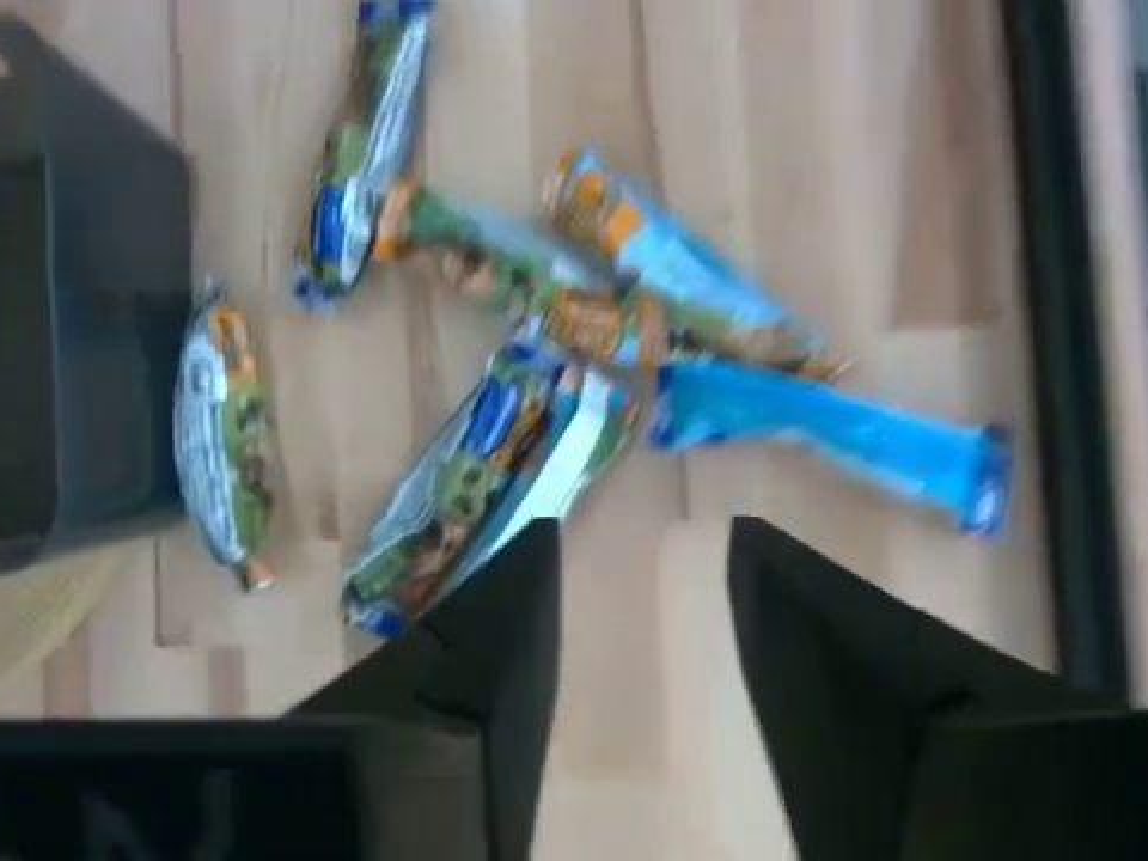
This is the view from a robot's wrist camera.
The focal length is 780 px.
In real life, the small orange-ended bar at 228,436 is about 11cm long.
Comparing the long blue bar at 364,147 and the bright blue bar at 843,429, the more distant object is the long blue bar.
